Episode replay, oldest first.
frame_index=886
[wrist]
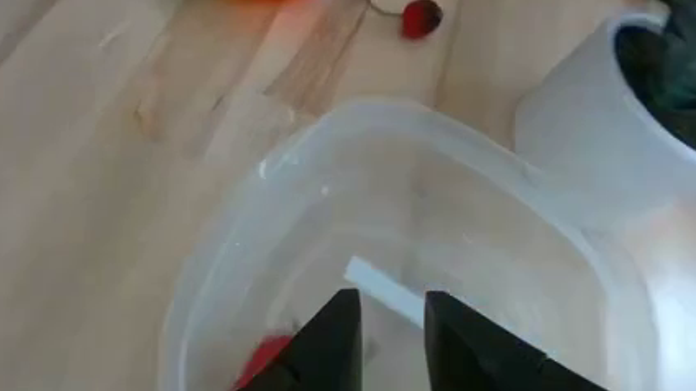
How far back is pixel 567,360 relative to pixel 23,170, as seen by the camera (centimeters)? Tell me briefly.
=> Estimated 4.5 centimetres.
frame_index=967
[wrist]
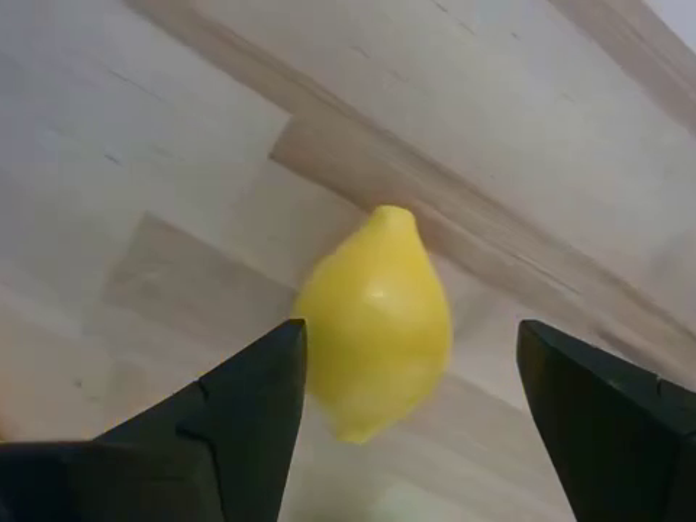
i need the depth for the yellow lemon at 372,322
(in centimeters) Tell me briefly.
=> I'd say 12.8 centimetres.
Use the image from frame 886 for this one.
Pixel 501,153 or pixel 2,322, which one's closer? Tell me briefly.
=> Going with pixel 2,322.
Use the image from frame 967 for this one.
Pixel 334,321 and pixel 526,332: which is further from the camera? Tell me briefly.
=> Pixel 334,321.
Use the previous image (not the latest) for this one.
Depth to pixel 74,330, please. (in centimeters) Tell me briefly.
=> Roughly 18.2 centimetres.
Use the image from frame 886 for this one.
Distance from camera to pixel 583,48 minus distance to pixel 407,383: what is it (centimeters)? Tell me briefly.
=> Something like 6.0 centimetres.
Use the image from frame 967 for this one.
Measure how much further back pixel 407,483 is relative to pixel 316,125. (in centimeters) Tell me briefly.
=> 4.2 centimetres behind.
